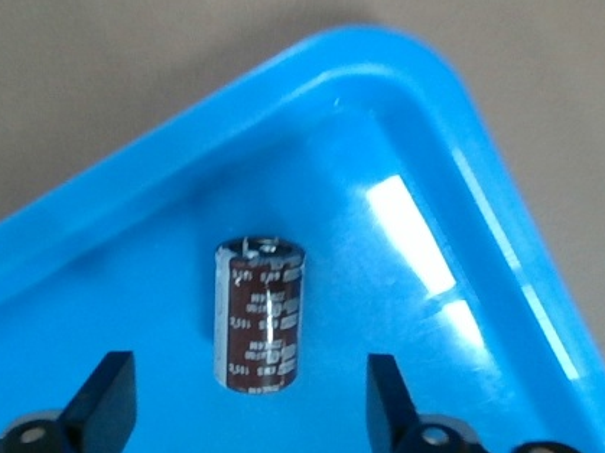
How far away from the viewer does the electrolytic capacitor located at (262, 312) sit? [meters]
About 0.182 m.
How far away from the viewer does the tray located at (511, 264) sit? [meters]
About 0.180 m.
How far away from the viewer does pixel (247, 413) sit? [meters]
About 0.223 m.
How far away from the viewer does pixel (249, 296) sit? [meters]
About 0.181 m.
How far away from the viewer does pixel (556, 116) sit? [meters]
About 0.202 m.
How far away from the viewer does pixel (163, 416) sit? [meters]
About 0.221 m.
